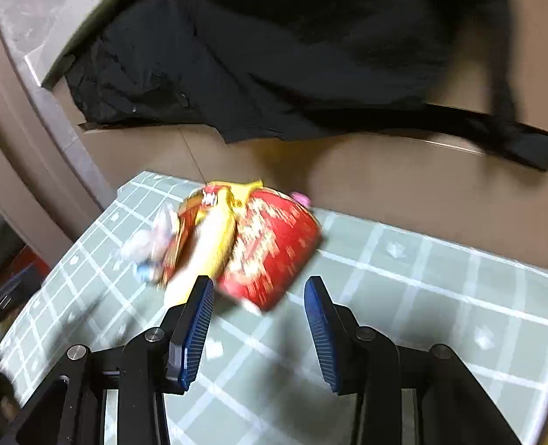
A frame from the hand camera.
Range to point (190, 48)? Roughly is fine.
0.17m
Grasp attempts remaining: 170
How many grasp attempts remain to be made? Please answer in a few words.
170 grasp attempts
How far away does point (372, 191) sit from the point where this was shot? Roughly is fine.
0.22m
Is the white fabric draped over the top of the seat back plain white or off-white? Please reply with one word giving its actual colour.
Black
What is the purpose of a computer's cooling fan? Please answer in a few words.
To prevent overheating
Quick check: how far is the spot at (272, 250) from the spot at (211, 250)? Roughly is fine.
0.04m
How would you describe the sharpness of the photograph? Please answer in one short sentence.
The photograph is somewhat soft, with blurred areas towards its edges.
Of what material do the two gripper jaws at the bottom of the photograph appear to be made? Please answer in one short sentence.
The gripper jaws appear to be made of hard plastic.
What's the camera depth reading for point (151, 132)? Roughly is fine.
0.35m
